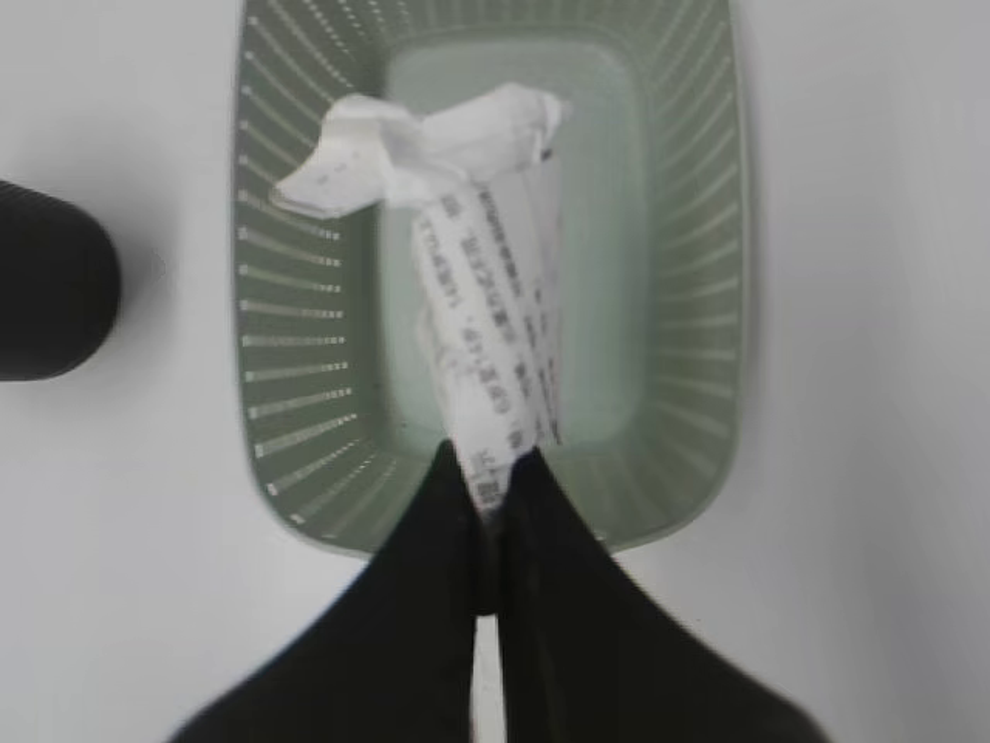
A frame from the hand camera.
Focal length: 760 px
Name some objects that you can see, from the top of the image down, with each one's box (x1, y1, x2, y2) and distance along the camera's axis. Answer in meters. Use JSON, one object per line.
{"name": "green plastic basket", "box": [234, 0, 749, 553], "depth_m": 0.276}
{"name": "black cylindrical object", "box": [0, 181, 122, 381], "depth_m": 0.290}

